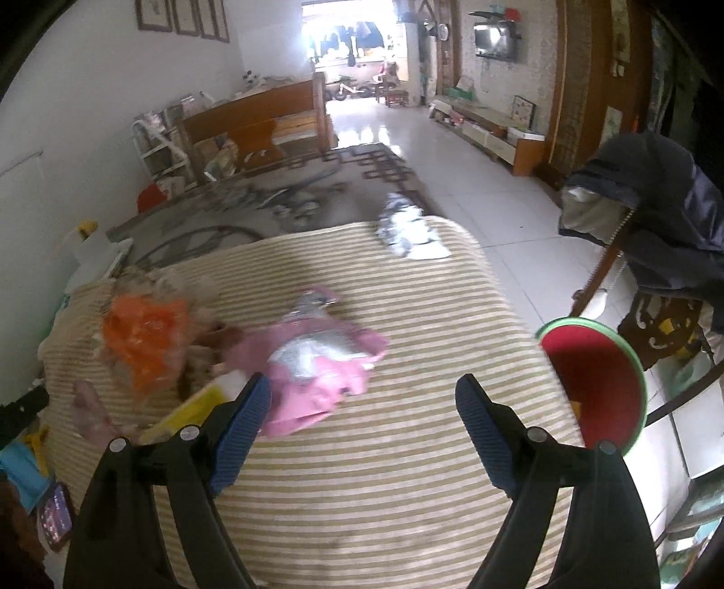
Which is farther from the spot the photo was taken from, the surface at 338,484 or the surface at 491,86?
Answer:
The surface at 491,86
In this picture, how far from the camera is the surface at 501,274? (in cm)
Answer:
132.3 cm
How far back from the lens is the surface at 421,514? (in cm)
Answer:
16.8 cm
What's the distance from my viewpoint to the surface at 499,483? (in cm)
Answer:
6.4 cm
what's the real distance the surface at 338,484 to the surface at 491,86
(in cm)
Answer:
363.4 cm
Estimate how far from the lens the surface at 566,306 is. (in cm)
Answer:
116.0 cm
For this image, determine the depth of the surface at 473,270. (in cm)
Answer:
32.0 cm
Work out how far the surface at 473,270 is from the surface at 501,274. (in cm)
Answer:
116.9 cm
